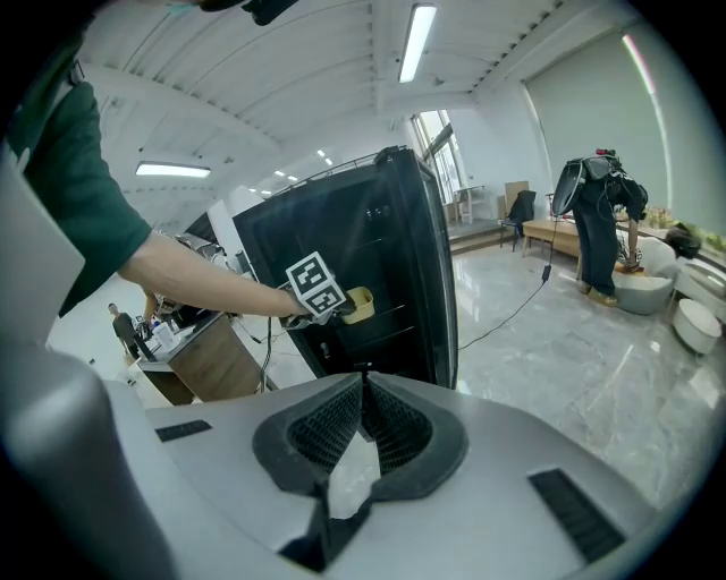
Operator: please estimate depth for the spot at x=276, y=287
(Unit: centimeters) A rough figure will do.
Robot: 39
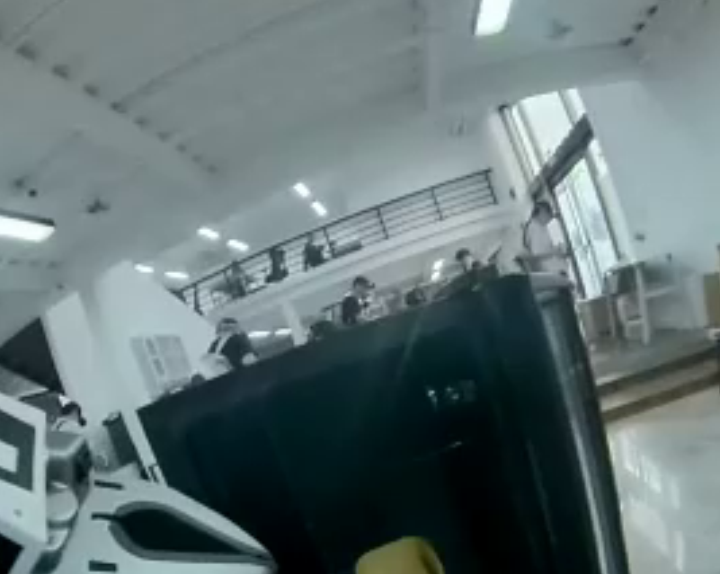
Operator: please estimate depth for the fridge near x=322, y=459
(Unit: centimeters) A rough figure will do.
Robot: 45
